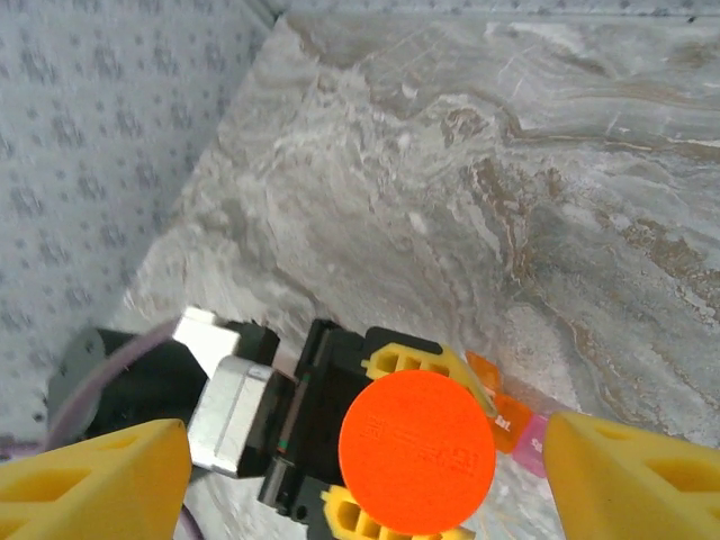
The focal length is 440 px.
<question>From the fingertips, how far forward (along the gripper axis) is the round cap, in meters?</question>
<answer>0.034</answer>
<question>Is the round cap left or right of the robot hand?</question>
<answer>right</answer>
